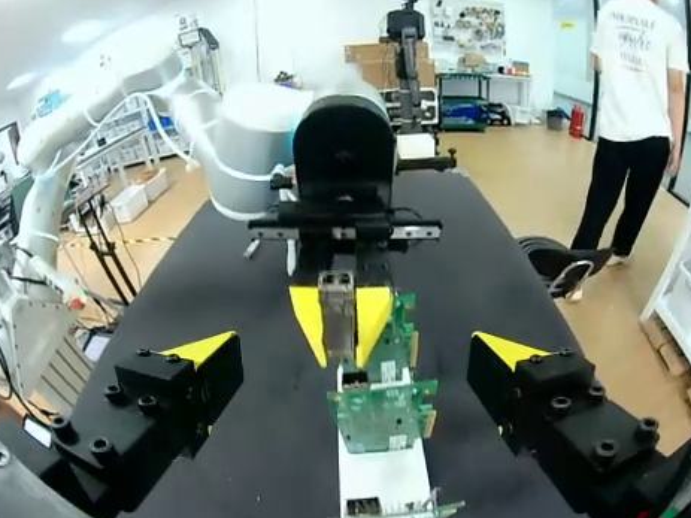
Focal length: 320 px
1. Camera-to-point [393, 459] range?
Roughly 250 millimeters.
2. The optical module @ [339, 297]: less than 200 millimeters from camera? Reply YES or NO.
YES.
3. i need the depth for point [258, 17]
Roughly 2850 millimeters.
4. Less than 95 millimeters between the lens and point [342, 278]? Reply YES or NO.
NO.
5. depth from camera for point [126, 153]
Roughly 3937 millimeters.
6. Is point [464, 138] nearer to the camera than point [269, 259], or the other way round?
Point [269, 259].
